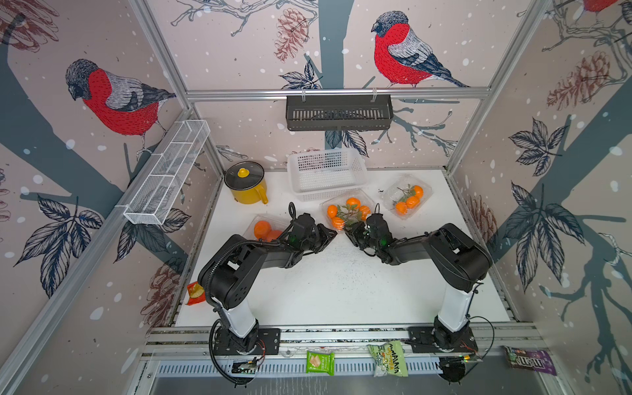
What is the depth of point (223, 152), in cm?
119.2
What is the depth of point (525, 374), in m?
0.69
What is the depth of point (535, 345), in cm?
73.9
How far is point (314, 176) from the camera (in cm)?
120.1
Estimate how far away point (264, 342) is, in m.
0.74
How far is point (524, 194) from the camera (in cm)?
77.4
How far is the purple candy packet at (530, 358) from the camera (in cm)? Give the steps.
Edge pixels: (507, 354), (552, 363)
Real span ≈ 12.9 cm
Span in the image = √((552 - 507)² + (363 - 354)²) = 46 px
Focal length ≈ 240 px
Depth = focal length · real span / span in the image = 240 · 12.9 / 46 = 67.3 cm
